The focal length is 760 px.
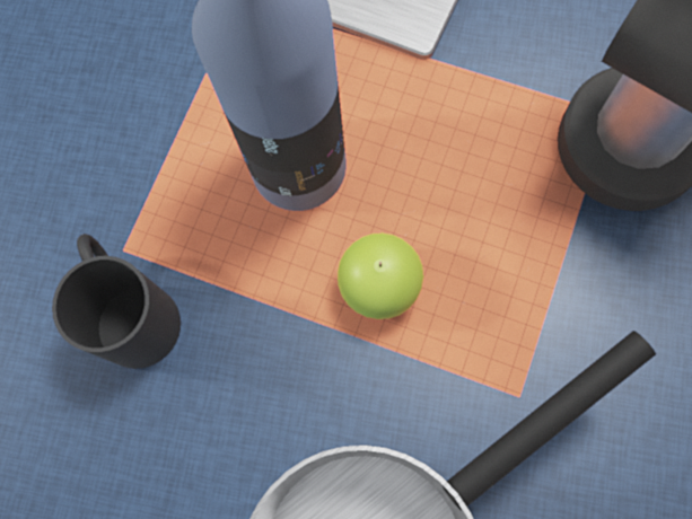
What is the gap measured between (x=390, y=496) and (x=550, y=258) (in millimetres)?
245

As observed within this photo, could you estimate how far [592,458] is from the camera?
0.62 metres

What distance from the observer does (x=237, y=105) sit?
494 millimetres

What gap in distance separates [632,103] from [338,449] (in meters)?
0.34

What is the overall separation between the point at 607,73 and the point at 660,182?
10.8 cm

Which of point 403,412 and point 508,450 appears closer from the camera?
point 508,450

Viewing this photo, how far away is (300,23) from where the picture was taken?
444 millimetres

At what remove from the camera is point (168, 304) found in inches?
24.77

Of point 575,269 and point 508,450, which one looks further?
point 575,269

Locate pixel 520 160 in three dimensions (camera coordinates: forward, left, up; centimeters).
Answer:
(68.7, -15.8, 8.9)

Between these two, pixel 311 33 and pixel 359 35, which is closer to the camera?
pixel 311 33

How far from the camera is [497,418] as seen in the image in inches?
24.73

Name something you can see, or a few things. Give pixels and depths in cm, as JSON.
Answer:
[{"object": "mug", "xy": [114, 309], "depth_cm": 66.2}]

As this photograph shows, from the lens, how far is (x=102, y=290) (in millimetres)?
638

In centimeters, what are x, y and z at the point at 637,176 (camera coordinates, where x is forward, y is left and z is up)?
(64.2, -24.6, 7.0)

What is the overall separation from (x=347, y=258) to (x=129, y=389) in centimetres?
22.1

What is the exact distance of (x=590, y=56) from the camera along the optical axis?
0.71m

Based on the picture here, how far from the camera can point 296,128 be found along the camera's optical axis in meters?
0.52
